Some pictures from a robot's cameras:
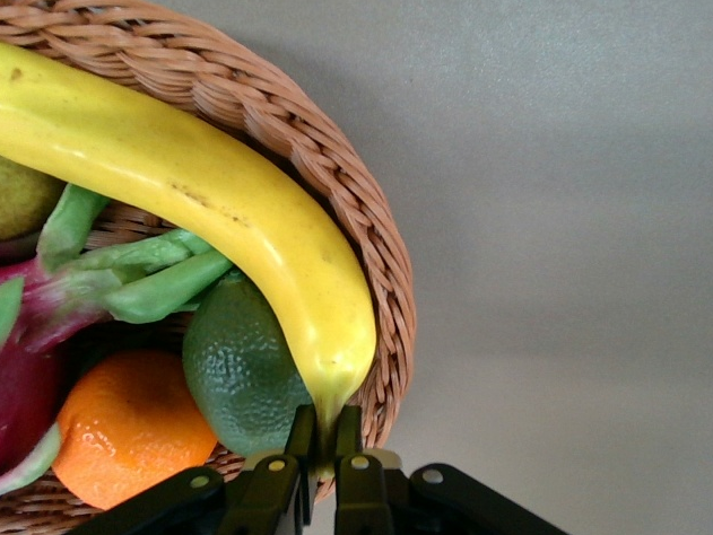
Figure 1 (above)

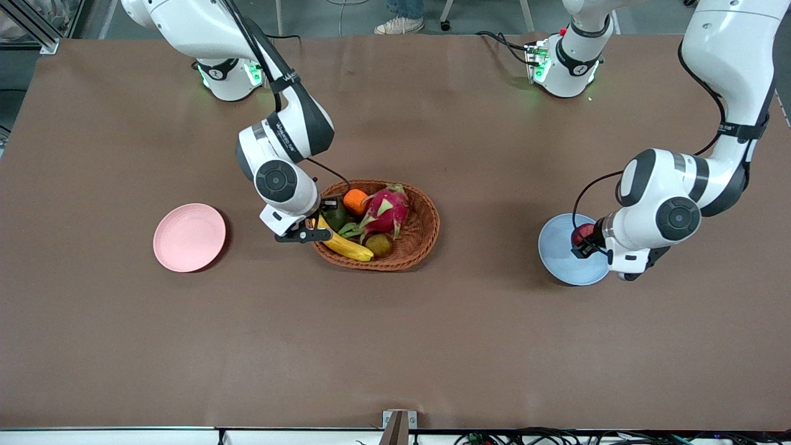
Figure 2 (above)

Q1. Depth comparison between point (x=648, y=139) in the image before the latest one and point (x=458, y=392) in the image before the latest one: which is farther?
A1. Point (x=458, y=392) in the image before the latest one

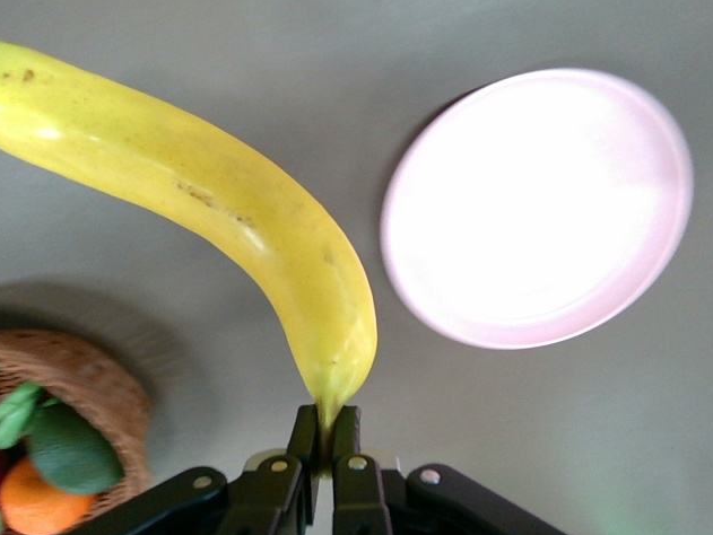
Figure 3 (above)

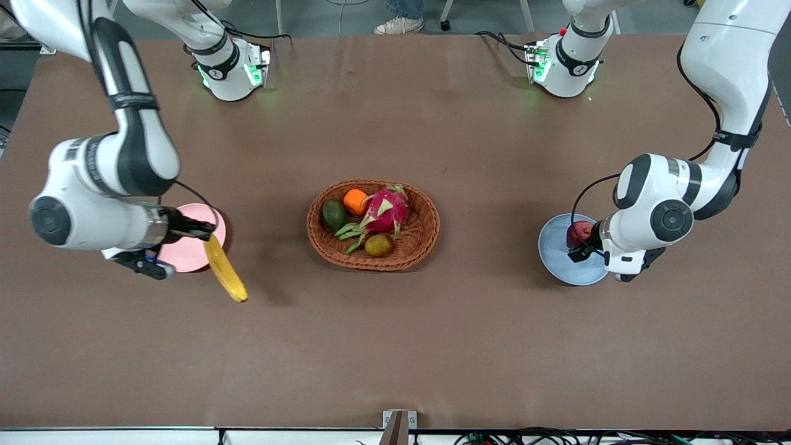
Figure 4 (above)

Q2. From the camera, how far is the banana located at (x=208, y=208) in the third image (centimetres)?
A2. About 15.3 cm

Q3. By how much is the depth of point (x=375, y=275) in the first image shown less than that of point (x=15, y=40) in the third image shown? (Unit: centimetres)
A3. 10.8 cm

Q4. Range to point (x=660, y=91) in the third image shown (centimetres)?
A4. About 27.4 cm

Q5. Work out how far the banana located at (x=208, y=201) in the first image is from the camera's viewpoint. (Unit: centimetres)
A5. About 15.3 cm

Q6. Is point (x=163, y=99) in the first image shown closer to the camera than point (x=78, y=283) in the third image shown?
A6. Yes

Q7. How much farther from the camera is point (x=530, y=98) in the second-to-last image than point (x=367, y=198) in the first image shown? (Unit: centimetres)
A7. 11.2 cm

